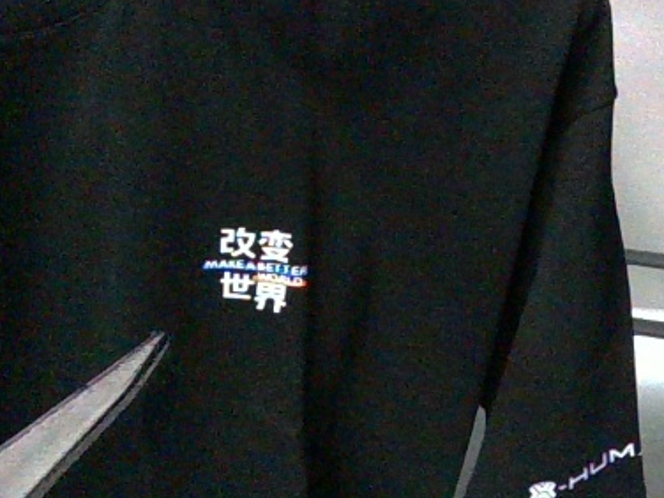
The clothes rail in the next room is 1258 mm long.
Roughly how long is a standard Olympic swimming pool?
50 metres
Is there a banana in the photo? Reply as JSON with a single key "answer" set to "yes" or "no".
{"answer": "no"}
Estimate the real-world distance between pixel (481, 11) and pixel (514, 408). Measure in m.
roughly 0.187 m
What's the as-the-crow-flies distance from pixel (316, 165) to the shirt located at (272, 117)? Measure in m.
They're about 0.028 m apart.
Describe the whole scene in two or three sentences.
A black garment with long or loose sleeves fills most of the view, with white Chinese characters and small English lettering printed on its front. More pale lettering runs along the sleeve at the lower right. A pointed grey gripper finger reaches in from the lower left, and a light grey background shows at the right edge.
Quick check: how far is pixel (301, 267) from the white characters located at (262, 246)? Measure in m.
About 0.019 m, straight-line.
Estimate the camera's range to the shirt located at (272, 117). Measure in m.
0.278 m.
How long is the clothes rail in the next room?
1258 mm
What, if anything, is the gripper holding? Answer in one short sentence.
The gripper doesn't appear to be holding anything.
